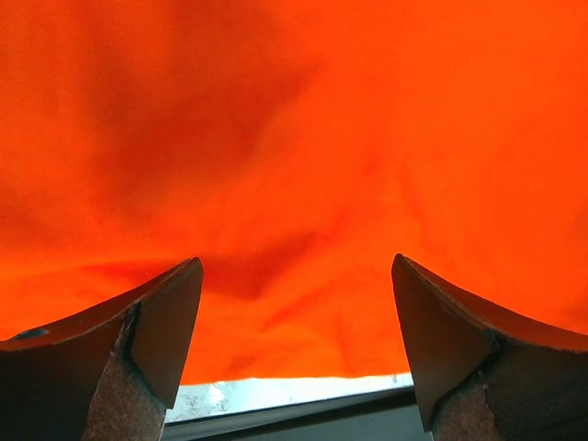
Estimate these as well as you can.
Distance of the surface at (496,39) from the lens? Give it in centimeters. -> About 20.6 cm
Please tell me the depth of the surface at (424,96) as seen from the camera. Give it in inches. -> About 8.0 in
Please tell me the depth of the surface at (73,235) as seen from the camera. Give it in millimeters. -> About 172 mm
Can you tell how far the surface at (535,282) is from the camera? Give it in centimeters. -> About 33.3 cm
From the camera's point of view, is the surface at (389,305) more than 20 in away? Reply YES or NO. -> NO
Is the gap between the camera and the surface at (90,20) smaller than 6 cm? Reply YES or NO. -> NO
